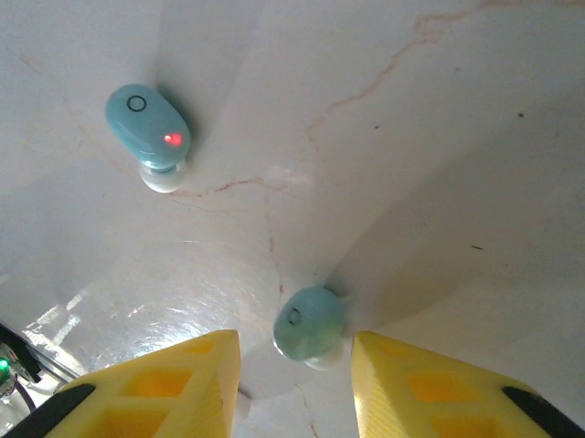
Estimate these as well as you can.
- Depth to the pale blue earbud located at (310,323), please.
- 90 millimetres.
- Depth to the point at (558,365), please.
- 74 millimetres.
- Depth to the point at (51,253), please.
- 186 millimetres.
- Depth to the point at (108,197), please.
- 129 millimetres.
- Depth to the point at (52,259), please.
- 190 millimetres.
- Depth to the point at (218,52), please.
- 76 millimetres.
